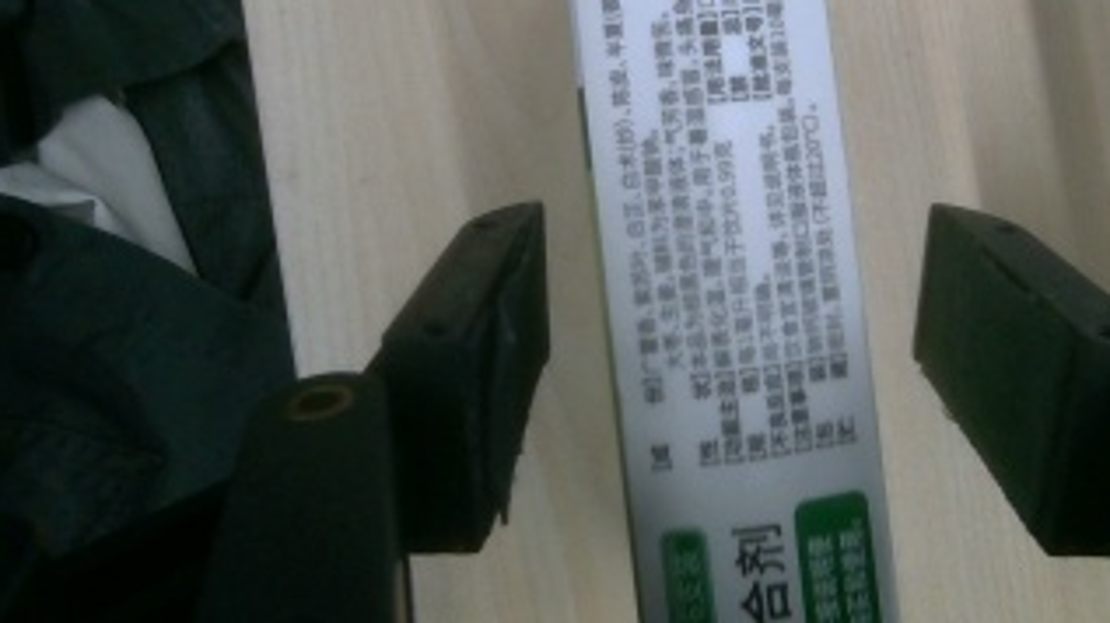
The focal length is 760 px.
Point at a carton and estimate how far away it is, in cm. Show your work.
Location: (719, 187)
Opposite edges: (601, 220), (848, 192)
Apparent size = sqrt((848 - 601)**2 + (220 - 192)**2) = 249 px
Physical size ~ 2.6 cm
Distance from the camera = focal length * physical size / apparent size = 760 * 2.6 / 249 = 7.9 cm
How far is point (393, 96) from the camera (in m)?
0.170
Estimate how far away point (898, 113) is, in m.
0.179
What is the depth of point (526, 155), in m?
0.173
